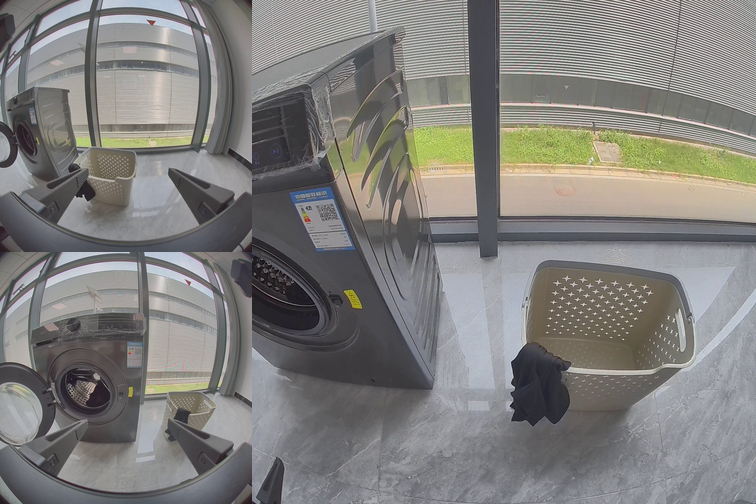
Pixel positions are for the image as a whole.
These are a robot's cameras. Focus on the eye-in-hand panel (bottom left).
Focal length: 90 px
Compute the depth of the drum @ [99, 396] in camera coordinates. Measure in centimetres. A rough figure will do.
57 centimetres
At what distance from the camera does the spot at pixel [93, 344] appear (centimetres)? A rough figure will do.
33 centimetres
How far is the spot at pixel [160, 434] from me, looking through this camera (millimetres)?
645 millimetres
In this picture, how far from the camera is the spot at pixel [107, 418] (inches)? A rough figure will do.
18 inches
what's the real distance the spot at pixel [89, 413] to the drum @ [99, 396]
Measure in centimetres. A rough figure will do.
13 centimetres
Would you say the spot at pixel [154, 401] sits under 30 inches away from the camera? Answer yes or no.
no
